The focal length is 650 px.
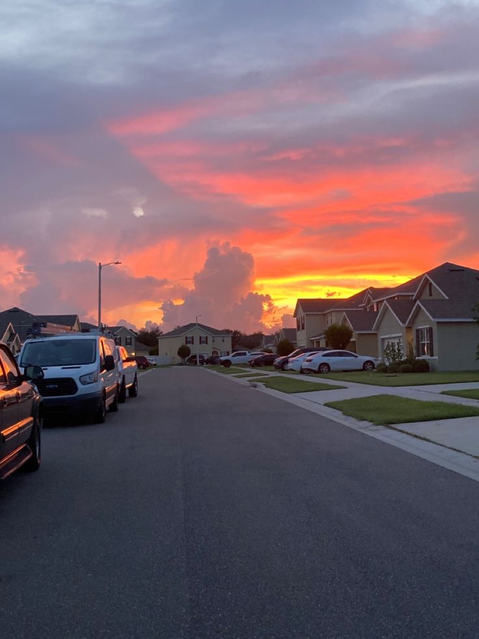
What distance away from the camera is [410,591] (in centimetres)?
455

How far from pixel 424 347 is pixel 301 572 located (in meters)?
33.3

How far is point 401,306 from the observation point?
4188 centimetres

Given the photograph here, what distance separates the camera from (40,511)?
698 centimetres

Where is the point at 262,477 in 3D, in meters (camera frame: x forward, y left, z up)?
(8.41, -0.30, -2.02)

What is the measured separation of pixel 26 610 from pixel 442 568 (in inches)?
120

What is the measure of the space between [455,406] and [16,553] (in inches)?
455

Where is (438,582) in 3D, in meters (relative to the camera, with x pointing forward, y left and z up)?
(4.73, -1.44, -1.89)

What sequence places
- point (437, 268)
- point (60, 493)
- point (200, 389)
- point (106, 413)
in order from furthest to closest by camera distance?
point (437, 268)
point (200, 389)
point (106, 413)
point (60, 493)

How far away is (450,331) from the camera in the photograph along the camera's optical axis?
35188 millimetres

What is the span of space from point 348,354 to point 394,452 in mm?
30152

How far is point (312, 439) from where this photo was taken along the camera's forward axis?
1180cm

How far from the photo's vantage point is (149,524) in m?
6.32

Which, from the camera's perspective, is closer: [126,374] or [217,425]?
[217,425]

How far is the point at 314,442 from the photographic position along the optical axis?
11.4m

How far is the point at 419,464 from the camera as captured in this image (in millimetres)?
9273

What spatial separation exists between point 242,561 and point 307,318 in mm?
65428

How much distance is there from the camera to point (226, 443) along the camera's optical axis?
1127 cm

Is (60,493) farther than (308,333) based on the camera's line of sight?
No

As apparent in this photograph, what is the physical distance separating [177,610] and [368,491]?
3.81m

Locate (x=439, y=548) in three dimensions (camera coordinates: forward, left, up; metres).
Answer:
(5.52, -1.69, -1.93)

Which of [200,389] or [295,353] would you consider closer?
[200,389]

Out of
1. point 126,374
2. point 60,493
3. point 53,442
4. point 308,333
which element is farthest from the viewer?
point 308,333
